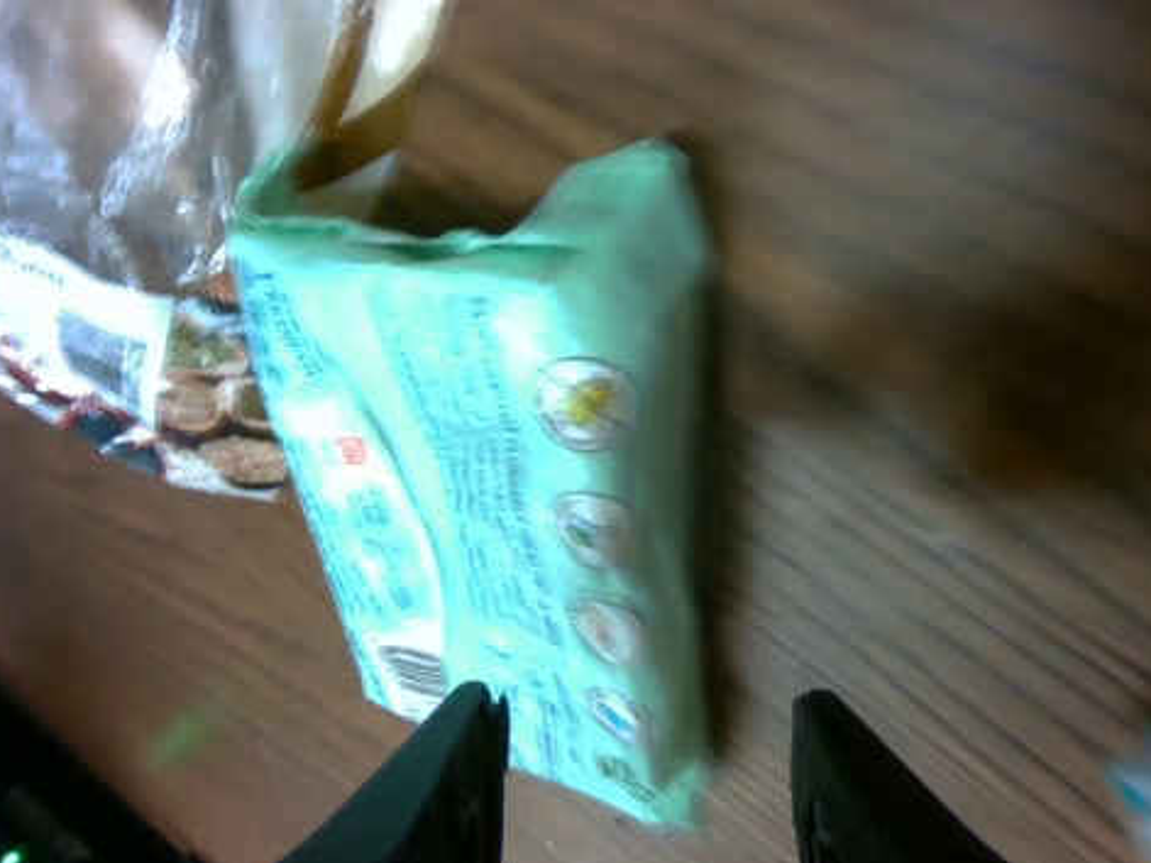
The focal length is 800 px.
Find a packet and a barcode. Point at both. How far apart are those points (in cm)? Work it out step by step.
Packet: at (475, 358), depth ≈ 9.6 cm
Barcode: at (106, 355), depth ≈ 14.3 cm
Difference in the image plane ≈ 7.9 cm
Depth difference = 14.3 - 9.6 = 4.7 cm
Distance = sqrt(difference in the image plane^2 + depth difference^2) = sqrt(7.9^2 + 4.7^2) = 9.2 cm
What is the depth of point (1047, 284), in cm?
9.3
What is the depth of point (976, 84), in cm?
8.7
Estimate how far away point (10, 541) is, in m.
0.279
